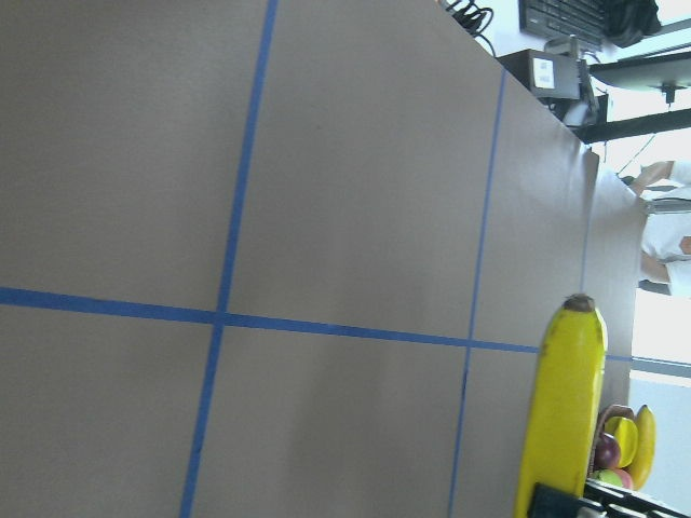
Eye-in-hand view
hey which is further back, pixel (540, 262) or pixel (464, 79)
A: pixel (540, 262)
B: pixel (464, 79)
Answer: A
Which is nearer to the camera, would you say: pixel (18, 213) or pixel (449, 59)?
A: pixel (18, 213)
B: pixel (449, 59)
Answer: A
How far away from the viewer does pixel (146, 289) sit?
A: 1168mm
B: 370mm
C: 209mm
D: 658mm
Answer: B
